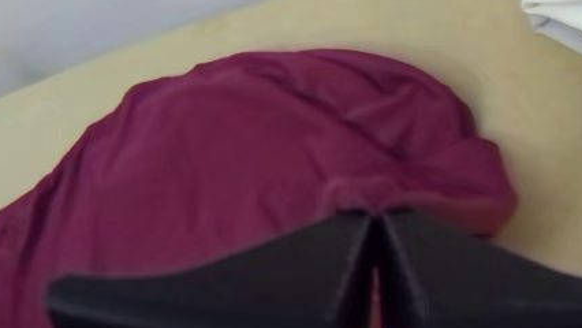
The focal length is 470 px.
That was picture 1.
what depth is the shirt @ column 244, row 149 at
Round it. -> 15 inches
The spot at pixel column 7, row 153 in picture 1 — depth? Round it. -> 23 inches
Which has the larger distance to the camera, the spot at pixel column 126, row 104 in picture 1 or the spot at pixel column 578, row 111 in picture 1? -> The spot at pixel column 126, row 104 in picture 1
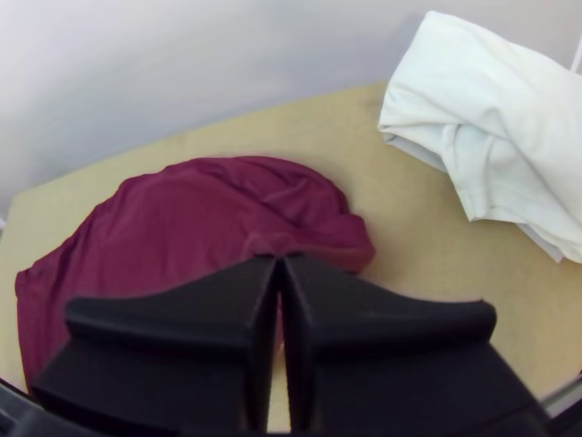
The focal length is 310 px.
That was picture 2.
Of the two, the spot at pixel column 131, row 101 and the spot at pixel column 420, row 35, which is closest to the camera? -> The spot at pixel column 420, row 35
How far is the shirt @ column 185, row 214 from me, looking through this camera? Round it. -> 14 inches
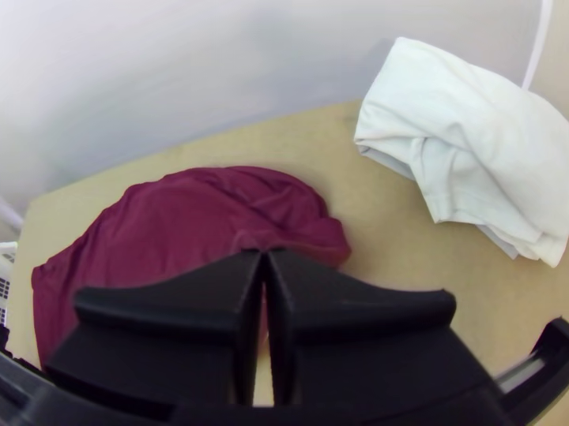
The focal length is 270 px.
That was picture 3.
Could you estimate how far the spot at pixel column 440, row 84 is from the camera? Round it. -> 10 inches
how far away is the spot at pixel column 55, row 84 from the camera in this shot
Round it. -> 14 inches
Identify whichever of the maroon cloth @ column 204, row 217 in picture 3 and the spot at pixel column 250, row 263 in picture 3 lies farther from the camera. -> The maroon cloth @ column 204, row 217 in picture 3
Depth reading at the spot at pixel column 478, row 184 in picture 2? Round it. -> 10 inches
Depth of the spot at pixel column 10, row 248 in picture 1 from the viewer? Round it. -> 19 inches
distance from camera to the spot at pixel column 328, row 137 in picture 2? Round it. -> 15 inches
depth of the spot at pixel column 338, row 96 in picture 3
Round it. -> 20 inches
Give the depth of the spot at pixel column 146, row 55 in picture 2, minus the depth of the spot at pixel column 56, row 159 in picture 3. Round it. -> -5 inches
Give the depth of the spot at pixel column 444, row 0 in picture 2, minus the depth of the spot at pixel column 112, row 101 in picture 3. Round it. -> -3 inches
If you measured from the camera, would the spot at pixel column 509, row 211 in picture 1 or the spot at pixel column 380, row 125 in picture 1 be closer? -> The spot at pixel column 509, row 211 in picture 1
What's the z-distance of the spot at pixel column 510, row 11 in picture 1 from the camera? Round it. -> 13 inches
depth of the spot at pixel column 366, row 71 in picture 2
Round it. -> 19 inches
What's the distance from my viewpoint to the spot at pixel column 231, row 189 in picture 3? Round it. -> 14 inches
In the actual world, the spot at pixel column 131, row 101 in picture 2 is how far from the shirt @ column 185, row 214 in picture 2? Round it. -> 11 inches
